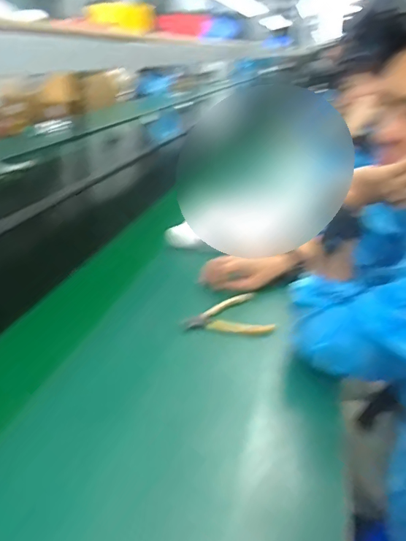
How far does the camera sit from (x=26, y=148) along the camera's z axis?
2.352 metres

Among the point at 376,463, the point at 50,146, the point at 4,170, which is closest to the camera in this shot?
the point at 376,463

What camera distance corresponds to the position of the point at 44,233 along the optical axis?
1278mm

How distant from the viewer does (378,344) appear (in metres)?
0.583

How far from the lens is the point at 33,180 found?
2416 mm

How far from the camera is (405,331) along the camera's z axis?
56.6cm

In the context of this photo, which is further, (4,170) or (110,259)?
(4,170)

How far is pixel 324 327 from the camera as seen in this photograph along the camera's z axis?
620 mm

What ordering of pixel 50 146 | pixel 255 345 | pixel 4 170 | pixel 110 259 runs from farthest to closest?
pixel 50 146 > pixel 4 170 > pixel 110 259 > pixel 255 345

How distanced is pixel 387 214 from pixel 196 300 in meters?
0.401

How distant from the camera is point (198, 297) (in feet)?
2.821

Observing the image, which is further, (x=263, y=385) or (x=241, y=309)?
(x=241, y=309)

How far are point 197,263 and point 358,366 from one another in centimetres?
42.0

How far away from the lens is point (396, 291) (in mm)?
577

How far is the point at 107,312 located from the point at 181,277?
0.569ft

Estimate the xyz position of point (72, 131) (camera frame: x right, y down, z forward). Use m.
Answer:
(-0.708, -0.756, 2.328)

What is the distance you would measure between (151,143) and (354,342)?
236.3cm

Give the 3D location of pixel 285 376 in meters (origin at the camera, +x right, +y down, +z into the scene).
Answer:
(0.118, 0.150, 0.652)

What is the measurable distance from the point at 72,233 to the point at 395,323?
3.248ft

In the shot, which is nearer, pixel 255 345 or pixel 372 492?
pixel 255 345

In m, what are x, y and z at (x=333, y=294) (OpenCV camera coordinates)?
(0.182, 0.033, 0.627)

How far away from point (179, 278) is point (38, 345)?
0.299 metres

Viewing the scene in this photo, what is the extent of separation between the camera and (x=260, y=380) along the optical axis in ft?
2.159
